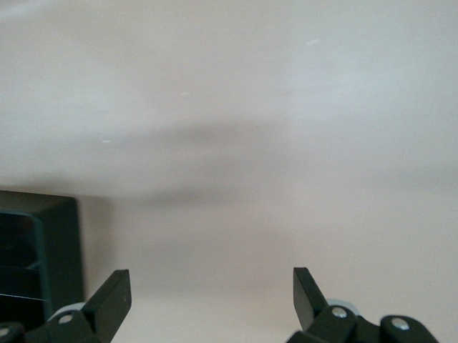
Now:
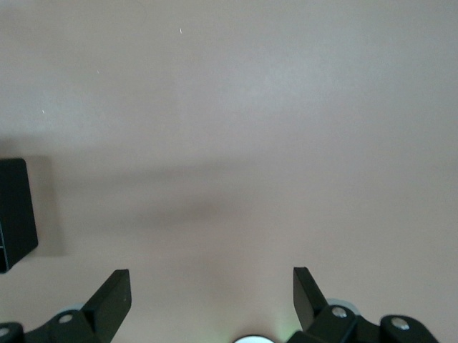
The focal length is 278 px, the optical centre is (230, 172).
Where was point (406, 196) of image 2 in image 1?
out of view
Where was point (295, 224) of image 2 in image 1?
[430, 326]
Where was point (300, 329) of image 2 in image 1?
on the gripper
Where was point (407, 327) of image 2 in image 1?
on the gripper
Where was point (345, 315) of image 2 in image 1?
on the gripper
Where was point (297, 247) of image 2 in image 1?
out of view
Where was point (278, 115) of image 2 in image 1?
[436, 180]
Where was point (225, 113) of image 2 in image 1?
[356, 171]
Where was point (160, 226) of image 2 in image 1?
[240, 305]
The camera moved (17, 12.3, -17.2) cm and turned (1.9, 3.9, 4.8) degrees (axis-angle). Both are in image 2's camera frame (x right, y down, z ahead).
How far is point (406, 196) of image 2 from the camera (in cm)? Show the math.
In image 1: out of view, so can't triangulate
Estimated depth ≈ 61.4 cm
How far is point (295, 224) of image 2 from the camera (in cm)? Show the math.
In image 1: (430, 326)
Lens distortion: small
Corrected for the turn = (430, 326) rotated by (-1.9, -3.9, -4.8) degrees = (418, 315)
Parallax in x = 418 − 295 = 123 px
Pixels from centre = 418 − 230 = 188 px
Depth = (focal length × move right − pixels from centre × move ahead) ÷ parallax = (278 × 17 − 188 × (-17.2)) ÷ 123 = (4726 − (-3233.6)) ÷ 123 = 7959.6 ÷ 123 = 64.7 cm
